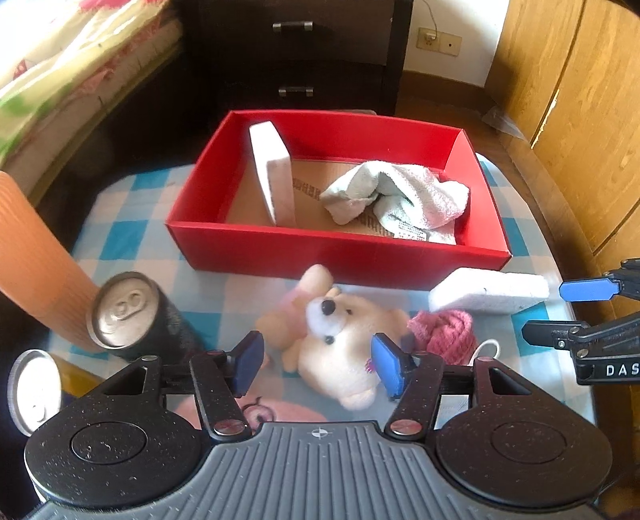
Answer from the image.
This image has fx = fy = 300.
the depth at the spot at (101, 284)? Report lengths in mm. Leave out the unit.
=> 253
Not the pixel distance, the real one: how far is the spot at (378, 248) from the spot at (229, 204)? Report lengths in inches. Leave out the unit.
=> 6.9
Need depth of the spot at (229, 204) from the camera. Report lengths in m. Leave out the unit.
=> 0.305
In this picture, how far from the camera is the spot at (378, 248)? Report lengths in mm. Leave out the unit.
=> 212
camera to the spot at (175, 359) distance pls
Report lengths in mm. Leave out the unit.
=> 175
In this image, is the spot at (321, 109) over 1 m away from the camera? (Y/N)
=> N
